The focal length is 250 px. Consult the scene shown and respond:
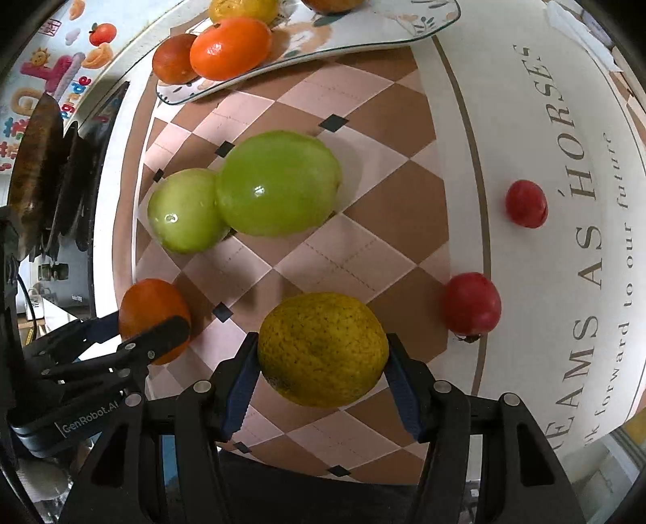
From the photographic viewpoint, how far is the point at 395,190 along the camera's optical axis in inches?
5.07

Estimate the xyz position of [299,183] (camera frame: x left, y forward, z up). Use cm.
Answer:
(0.9, 10.0, 3.8)

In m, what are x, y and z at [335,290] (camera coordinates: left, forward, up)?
(-0.008, 0.141, -0.009)

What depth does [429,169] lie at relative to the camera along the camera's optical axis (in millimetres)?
122

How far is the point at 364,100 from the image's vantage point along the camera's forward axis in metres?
0.130

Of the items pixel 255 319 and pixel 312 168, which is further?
pixel 255 319

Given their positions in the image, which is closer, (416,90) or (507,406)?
(507,406)

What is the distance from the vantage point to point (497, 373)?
4.47 inches

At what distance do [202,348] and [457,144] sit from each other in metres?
0.226

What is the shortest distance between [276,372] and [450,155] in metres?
0.141

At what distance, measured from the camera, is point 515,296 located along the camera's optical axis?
110 mm

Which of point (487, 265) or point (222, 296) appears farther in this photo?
point (222, 296)

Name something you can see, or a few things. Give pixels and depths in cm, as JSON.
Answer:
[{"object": "yellow-green citrus", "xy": [321, 349], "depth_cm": 7.9}]

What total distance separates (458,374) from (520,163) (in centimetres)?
13.4

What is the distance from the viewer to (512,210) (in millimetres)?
99

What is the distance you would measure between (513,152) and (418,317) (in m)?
0.119

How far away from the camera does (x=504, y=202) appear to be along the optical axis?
110mm

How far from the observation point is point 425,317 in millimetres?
127
